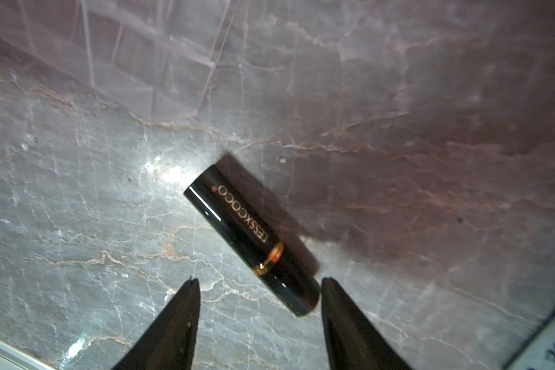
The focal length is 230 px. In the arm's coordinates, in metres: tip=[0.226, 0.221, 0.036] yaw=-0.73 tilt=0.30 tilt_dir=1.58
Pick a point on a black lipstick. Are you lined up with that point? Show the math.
Black lipstick: pixel (213, 195)
Spot straight below the gripper: (262, 275)
Gap right in the image: about -0.024 m
Gap up in the image: about 0.035 m
Image right, in the arm's axes = (cos(yaw), sin(yaw)) = (cos(-0.73), sin(-0.73)) = (0.745, -0.667)
Image up, in the arm's axes = (-sin(yaw), cos(yaw)) = (0.667, 0.745)
Move = gap right * image right + gap up * image up = -0.024 * (0.745, -0.667) + 0.035 * (0.667, 0.745) = (0.005, 0.042) m
Target = tip + move = (0.226, 0.221) + (0.005, 0.042) = (0.231, 0.263) m
Distance to move = sqrt(0.005^2 + 0.042^2) = 0.042 m
Lined up (within 0.02 m)? 0.042 >= 0.02, so no
